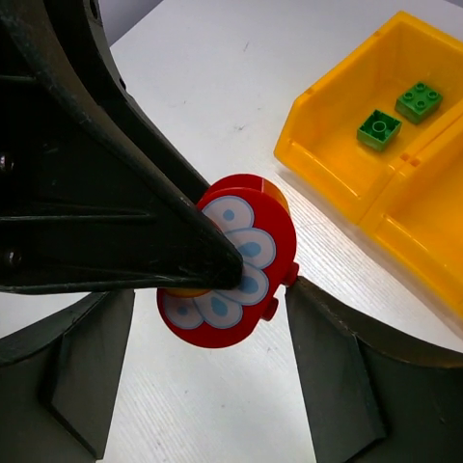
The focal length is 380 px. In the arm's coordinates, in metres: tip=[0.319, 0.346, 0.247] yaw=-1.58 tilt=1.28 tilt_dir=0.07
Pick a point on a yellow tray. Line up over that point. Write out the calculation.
Yellow tray: pixel (407, 52)
Spot straight below the gripper: (208, 283)
Offset right in the image ≈ 0.157 m
Offset up in the image ≈ 0.279 m
Image right, in the arm's axes = (cos(yaw), sin(yaw)) = (cos(-1.58), sin(-1.58)) = (-0.009, -1.000)
Image up, in the arm's axes = (-sin(yaw), cos(yaw)) = (1.000, -0.009)
Move = offset right * image right + offset up * image up = 0.157 * (-0.009, -1.000) + 0.279 * (1.000, -0.009) = (0.278, -0.160) m
Goal = tip + move = (0.319, 0.346) + (0.278, -0.160) = (0.597, 0.186) m
Distance to move = sqrt(0.278^2 + (-0.160)^2) = 0.321 m
Already lined up (within 0.02 m)? 0.321 >= 0.02, so no
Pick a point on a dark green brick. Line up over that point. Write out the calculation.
Dark green brick: pixel (420, 100)
Spot straight below the gripper: (208, 283)
Offset right in the image ≈ 0.165 m
Offset up in the image ≈ 0.236 m
Image right, in the arm's axes = (cos(yaw), sin(yaw)) = (cos(-1.58), sin(-1.58)) = (-0.009, -1.000)
Image up, in the arm's axes = (-sin(yaw), cos(yaw)) = (1.000, -0.009)
Move = offset right * image right + offset up * image up = 0.165 * (-0.009, -1.000) + 0.236 * (1.000, -0.009) = (0.235, -0.167) m
Goal = tip + move = (0.319, 0.346) + (0.235, -0.167) = (0.554, 0.179) m
Distance to move = sqrt(0.235^2 + (-0.167)^2) = 0.288 m
Already lined up (within 0.02 m)? 0.288 >= 0.02, so no
